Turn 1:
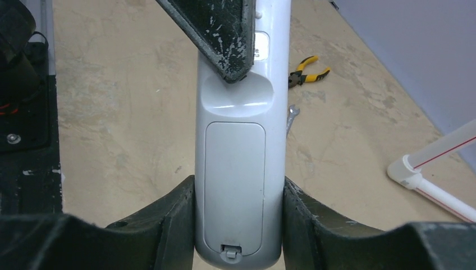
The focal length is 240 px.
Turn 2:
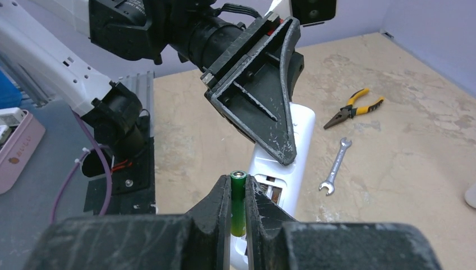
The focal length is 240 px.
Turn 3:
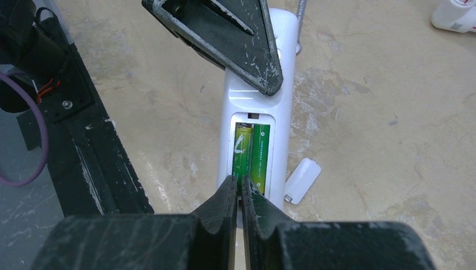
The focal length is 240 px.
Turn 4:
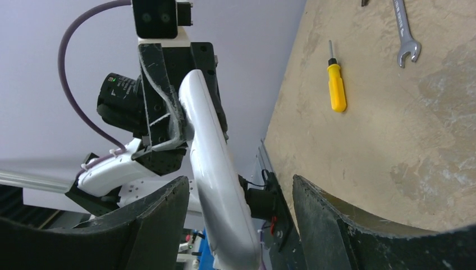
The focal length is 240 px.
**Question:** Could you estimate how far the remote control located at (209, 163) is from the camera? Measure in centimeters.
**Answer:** 13.8

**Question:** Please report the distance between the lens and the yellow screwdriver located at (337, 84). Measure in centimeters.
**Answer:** 34.9

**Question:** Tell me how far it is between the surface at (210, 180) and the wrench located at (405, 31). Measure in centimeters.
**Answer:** 25.6

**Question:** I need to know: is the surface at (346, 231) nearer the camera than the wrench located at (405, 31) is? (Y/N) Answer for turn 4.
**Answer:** Y

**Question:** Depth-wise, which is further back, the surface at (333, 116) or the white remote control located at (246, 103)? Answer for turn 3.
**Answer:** surface at (333, 116)

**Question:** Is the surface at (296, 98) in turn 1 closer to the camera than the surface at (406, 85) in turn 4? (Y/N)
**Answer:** N

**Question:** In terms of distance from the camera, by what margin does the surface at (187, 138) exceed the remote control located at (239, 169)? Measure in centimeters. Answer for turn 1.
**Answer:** 26.3

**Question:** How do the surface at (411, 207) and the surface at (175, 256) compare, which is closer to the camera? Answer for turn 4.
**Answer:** surface at (175, 256)

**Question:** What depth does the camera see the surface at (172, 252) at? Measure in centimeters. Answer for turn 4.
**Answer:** 11.2

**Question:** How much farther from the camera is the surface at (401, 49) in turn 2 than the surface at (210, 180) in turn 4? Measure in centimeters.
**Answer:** 55.2

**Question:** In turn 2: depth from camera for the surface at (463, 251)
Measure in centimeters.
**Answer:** 33.6

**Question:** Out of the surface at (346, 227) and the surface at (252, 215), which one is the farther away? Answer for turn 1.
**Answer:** surface at (252, 215)

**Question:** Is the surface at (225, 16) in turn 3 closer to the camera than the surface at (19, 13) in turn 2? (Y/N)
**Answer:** Y

